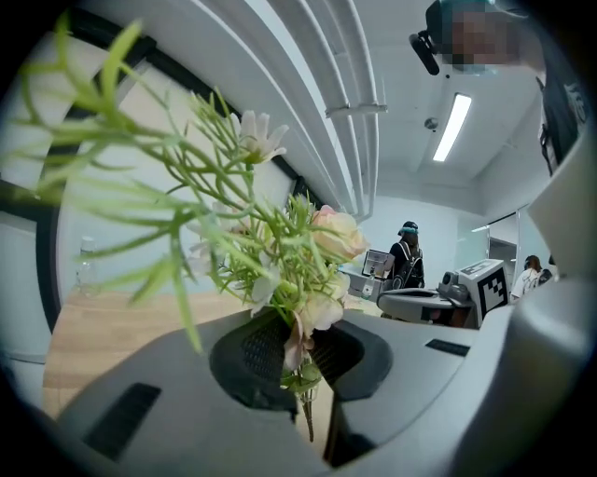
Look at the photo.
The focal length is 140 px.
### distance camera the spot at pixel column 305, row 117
~0.91 m

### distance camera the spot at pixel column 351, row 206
~2.52 m

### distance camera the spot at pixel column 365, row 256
~2.40 m

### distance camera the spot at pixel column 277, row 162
~1.22 m

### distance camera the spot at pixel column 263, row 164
~1.11 m

